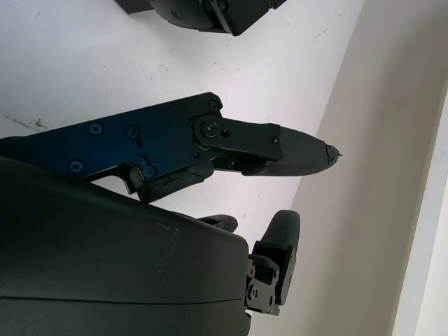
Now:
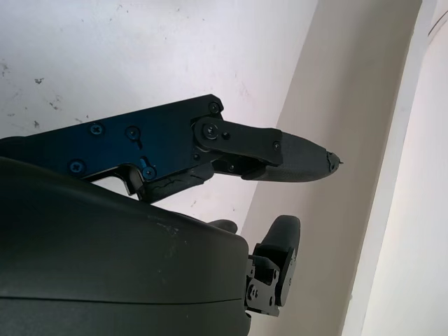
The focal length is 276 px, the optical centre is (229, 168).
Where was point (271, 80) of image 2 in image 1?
[303, 119]
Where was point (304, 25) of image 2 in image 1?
[336, 62]
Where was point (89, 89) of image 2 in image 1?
hidden
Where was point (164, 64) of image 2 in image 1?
hidden
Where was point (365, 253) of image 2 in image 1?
[405, 308]
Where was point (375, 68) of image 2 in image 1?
[412, 105]
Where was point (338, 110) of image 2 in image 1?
[372, 148]
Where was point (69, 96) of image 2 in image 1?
hidden
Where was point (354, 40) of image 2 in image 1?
[388, 77]
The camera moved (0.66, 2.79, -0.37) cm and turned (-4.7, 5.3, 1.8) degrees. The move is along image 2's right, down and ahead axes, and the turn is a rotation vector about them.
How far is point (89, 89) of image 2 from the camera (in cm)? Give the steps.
In image 1: hidden, so can't triangulate
Depth by eye: about 21.3 cm
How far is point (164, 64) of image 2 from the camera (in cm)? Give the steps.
In image 1: hidden, so can't triangulate
Depth by eye: about 27.5 cm
